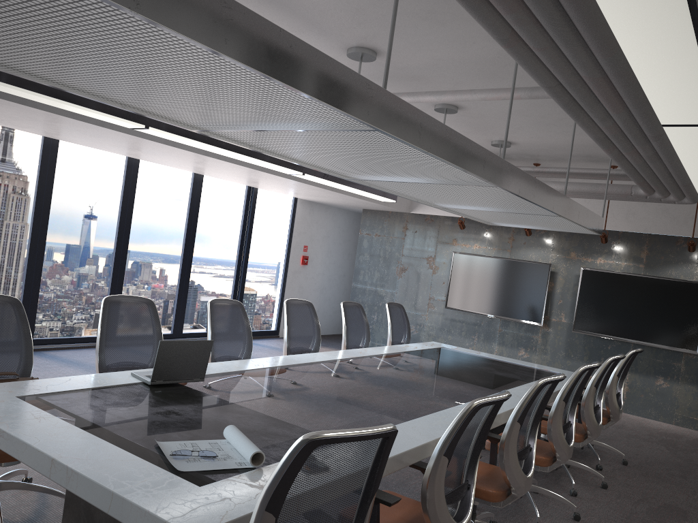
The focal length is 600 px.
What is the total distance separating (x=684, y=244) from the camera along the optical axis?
8197 mm

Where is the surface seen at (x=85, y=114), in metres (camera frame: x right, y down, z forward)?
(-1.97, -1.10, 4.52)

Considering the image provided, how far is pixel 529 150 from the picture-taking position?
794cm

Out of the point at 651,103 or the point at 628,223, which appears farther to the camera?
the point at 628,223

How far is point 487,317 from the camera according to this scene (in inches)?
381

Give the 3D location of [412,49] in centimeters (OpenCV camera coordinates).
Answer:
(50, -167, 476)

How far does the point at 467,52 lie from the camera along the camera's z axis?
4.67 meters

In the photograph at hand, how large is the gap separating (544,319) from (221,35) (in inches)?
318

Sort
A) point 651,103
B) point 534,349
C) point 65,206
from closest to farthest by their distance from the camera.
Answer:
1. point 651,103
2. point 65,206
3. point 534,349

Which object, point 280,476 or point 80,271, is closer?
point 280,476

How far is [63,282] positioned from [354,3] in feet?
17.8

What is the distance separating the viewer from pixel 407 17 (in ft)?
13.6

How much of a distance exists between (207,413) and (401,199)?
7527 mm

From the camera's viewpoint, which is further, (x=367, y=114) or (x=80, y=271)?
(x=80, y=271)

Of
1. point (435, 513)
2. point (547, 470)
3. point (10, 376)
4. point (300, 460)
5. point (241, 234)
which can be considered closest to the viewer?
point (300, 460)

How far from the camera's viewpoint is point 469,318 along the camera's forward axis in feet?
32.3

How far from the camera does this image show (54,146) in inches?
286

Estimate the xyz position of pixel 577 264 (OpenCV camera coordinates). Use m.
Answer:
(3.39, 0.05, 8.96)

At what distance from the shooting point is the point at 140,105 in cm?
320

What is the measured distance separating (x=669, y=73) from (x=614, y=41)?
854 mm

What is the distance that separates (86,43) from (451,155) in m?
2.06

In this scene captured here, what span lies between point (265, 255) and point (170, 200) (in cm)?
220

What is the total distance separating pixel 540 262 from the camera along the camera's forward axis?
30.0 feet
